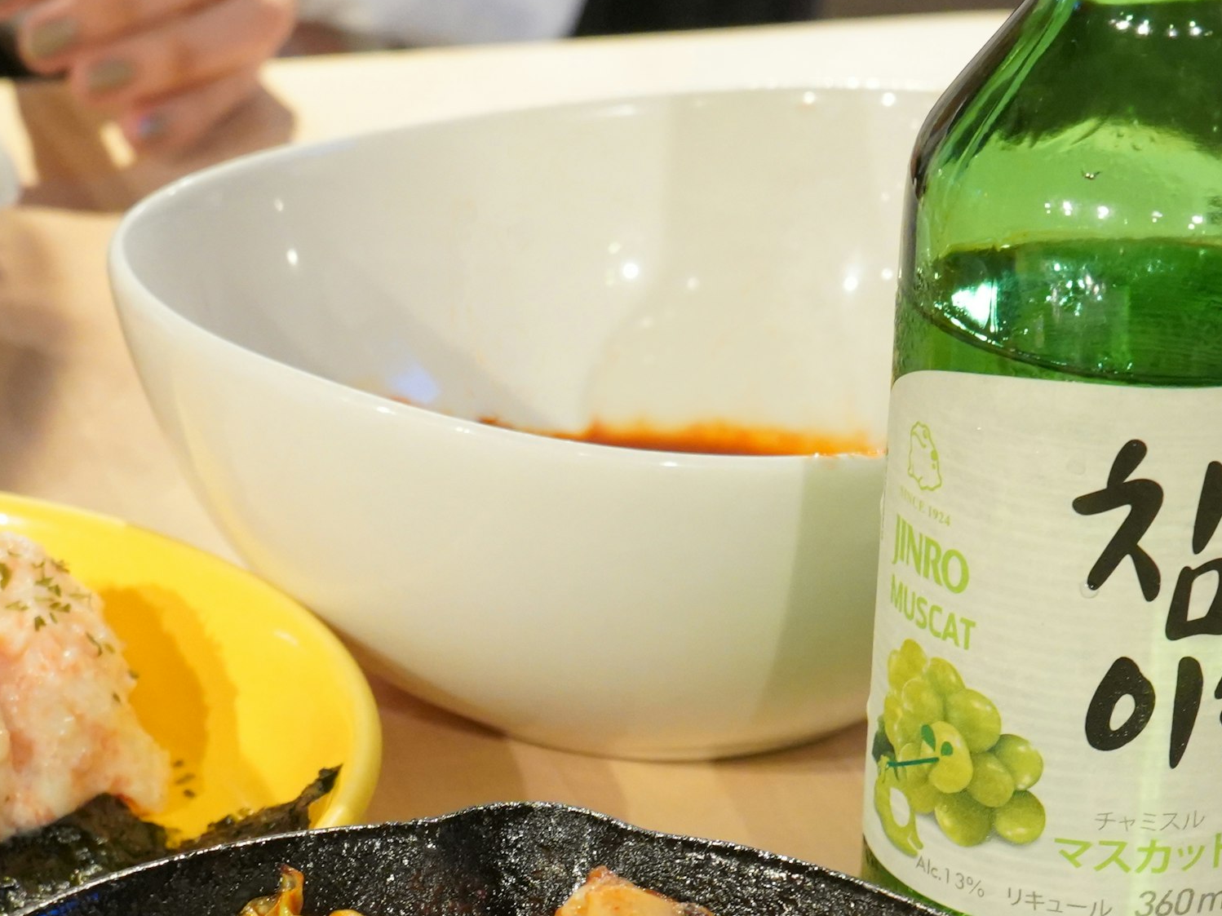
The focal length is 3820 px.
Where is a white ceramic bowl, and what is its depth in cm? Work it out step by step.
Position in the image: (552, 334)
Edges: (120, 296), (872, 478)
Size in pixels = √((872 - 120)² + (478 - 296)²) = 774 px
Physical size ≈ 13.2 cm
Distance = focal length × physical size / size in pixels = 3820 × 13.2 / 774 = 65.1 cm
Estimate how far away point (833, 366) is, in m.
0.681
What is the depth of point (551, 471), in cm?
57.3
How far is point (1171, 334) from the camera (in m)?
0.519
